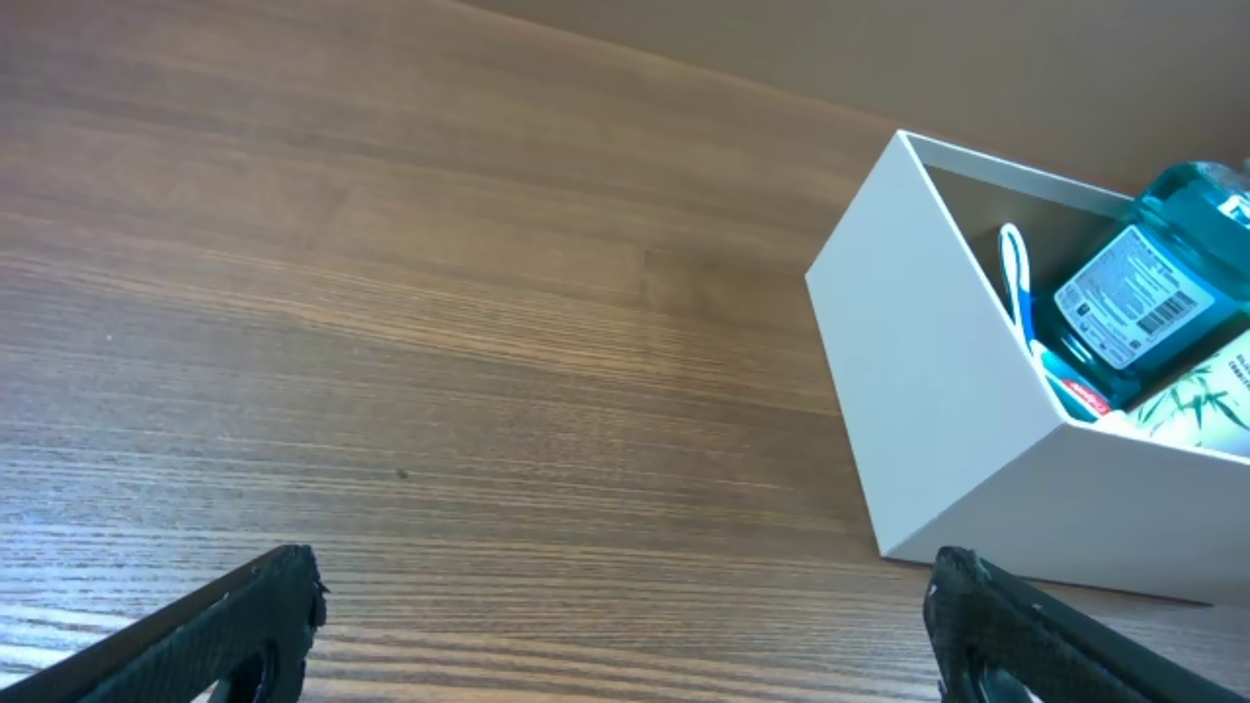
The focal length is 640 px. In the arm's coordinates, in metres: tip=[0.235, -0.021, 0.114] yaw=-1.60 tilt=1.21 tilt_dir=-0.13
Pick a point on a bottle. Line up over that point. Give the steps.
Bottle: pixel (1161, 286)
Going straight down, the gripper lands: below the image
Error right in the image ≈ 0.290 m
Error up in the image ≈ 0.204 m
Image right, in the arm's axes = (cos(yaw), sin(yaw)) = (cos(-1.60), sin(-1.60)) = (-0.029, -1.000)
Image up, in the arm's axes = (-sin(yaw), cos(yaw)) = (1.000, -0.029)
Move = error right × image right + error up × image up = 0.290 × (-0.029, -1.000) + 0.204 × (1.000, -0.029) = (0.196, -0.296) m
Target = tip + move = (0.235, -0.021) + (0.196, -0.296) = (0.431, -0.317) m
Length of the move = √(0.196² + (-0.296)²) = 0.355 m
Lined up before moving (within 0.02 m)? 0.355 ≥ 0.02, so no
